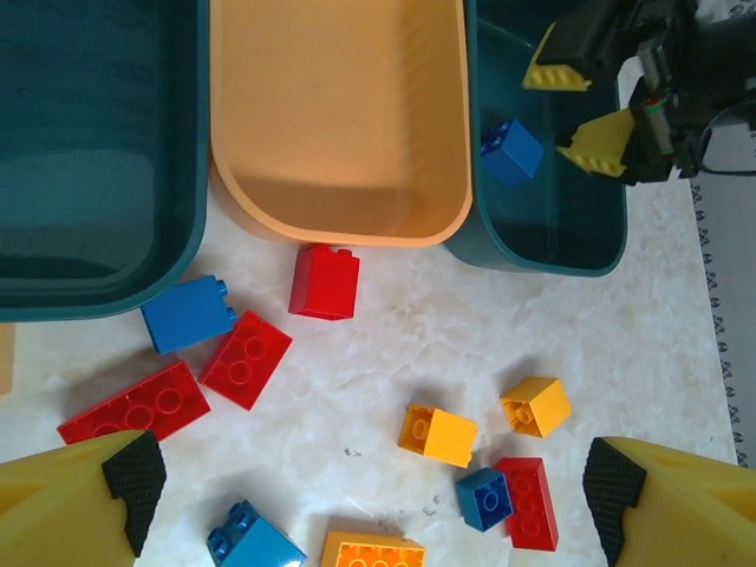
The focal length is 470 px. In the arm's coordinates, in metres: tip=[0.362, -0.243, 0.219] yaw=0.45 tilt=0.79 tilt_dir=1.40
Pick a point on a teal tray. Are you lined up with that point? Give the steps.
Teal tray: pixel (93, 154)
Spot straight below the gripper: (201, 397)
Error right in the picture: about -0.062 m
Error up in the picture: about 0.131 m
Picture right, in the arm's axes = (cos(yaw), sin(yaw)) = (cos(0.45), sin(0.45)) = (0.900, 0.435)
Picture up, in the arm's axes = (-sin(yaw), cos(yaw)) = (-0.435, 0.900)
Move = error right * picture right + error up * picture up = -0.062 * (0.900, 0.435) + 0.131 * (-0.435, 0.900) = (-0.113, 0.091) m
New position = tip + move = (0.362, -0.243) + (-0.113, 0.091) = (0.249, -0.152) m
Length of the move = sqrt((-0.113)^2 + 0.091^2) = 0.145 m
Lined up (within 0.02 m)? 0.145 >= 0.02, so no
